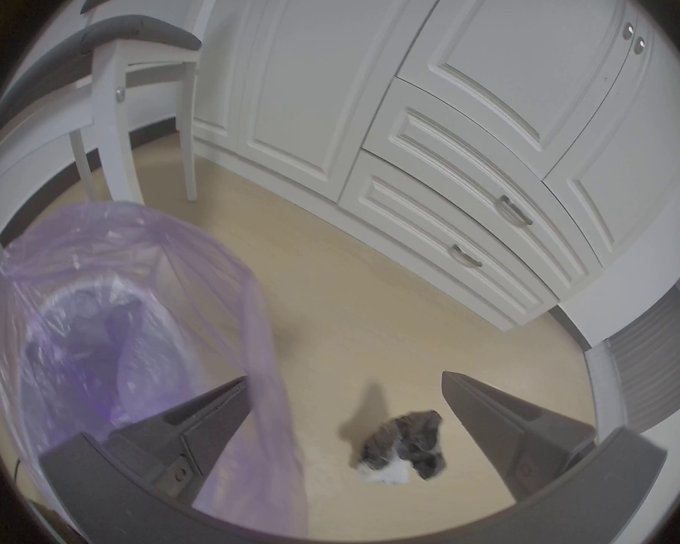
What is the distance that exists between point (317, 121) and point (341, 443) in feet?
2.310

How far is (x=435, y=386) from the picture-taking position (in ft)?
1.325

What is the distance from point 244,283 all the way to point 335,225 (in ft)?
1.114

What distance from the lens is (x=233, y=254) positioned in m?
0.445

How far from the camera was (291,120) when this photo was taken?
0.445 m

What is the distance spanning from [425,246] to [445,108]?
359 millimetres

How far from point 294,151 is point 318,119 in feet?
0.386

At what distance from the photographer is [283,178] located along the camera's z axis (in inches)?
22.96

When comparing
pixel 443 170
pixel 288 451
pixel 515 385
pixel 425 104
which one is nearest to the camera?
pixel 288 451

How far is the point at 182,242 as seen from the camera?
41.3 centimetres

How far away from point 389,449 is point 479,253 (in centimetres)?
52.1

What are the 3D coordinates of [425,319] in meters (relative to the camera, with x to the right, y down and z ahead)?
(0.246, 0.136, 0.527)

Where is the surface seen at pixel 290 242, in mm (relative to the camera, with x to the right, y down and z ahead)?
(-135, -83, 535)

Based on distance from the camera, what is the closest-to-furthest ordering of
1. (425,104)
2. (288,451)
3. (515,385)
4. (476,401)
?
1. (476,401)
2. (288,451)
3. (425,104)
4. (515,385)

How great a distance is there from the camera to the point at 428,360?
44.4 cm

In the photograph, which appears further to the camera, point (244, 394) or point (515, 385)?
point (515, 385)

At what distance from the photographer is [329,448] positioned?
0.878ft

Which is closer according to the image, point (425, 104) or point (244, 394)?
point (244, 394)

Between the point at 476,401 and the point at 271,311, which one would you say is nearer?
the point at 476,401

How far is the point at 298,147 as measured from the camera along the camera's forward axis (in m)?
0.493

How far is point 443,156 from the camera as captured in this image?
0.373 metres

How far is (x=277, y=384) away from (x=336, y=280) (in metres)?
0.284

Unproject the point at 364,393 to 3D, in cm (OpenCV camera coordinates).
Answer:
(4.9, 24.3, 35.3)
